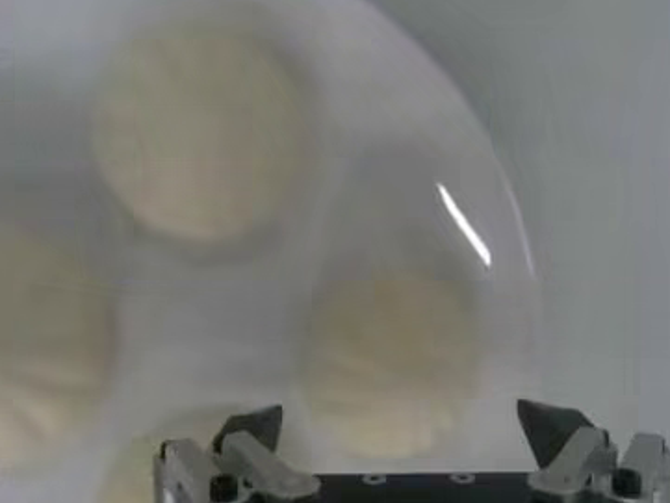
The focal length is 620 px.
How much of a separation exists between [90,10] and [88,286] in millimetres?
97

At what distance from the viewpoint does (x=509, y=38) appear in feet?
0.940

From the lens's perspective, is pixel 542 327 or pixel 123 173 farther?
pixel 542 327

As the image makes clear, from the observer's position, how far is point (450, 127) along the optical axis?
0.256m

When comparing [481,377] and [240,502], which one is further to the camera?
[481,377]

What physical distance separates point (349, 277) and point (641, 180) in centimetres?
16.7

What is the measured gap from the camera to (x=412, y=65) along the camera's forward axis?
0.249 metres

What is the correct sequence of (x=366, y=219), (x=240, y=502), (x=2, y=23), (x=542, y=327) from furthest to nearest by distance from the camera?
(x=542, y=327) → (x=366, y=219) → (x=2, y=23) → (x=240, y=502)

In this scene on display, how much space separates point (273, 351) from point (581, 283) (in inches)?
6.21

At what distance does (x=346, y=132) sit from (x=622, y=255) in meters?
0.161

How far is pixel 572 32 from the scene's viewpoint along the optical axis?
0.296 meters

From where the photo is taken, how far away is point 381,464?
0.866ft

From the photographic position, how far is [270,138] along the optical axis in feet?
0.806

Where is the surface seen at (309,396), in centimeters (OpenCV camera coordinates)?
(-1.0, 6.0, 25.5)

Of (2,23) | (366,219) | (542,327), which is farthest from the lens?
(542,327)

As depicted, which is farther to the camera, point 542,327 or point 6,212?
point 542,327

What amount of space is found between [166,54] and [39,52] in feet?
0.136

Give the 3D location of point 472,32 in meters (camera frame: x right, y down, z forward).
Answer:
(0.063, -0.100, 0.281)

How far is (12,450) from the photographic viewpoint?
222 mm

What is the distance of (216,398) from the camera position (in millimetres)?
244

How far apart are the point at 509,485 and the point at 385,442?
112 mm

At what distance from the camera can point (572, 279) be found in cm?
29.8

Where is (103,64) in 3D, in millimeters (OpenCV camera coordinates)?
(-82, -66, 226)
